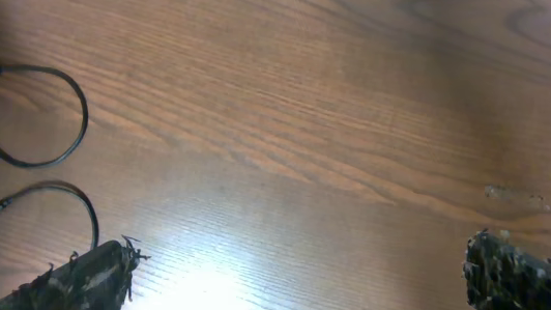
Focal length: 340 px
Guess how far the point at (486, 127) is from the lens. Measure in millimetres. Format: JSON -> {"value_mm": 395}
What's the camera's distance to the point at (368, 269) (millimetres)? Format: JSON -> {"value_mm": 393}
Along the viewing direction, how far away is the point at (297, 28) (millimetres)? Format: JSON -> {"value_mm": 412}
I'd like the distance from the camera to the point at (463, 176). Measure in millimetres. Format: JSON -> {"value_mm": 394}
Quick one: depth of the point at (21, 124) (millimetres)? Format: JSON -> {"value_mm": 419}
Give me the depth of the point at (46, 81). Measure in millimetres. Format: JSON -> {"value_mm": 421}
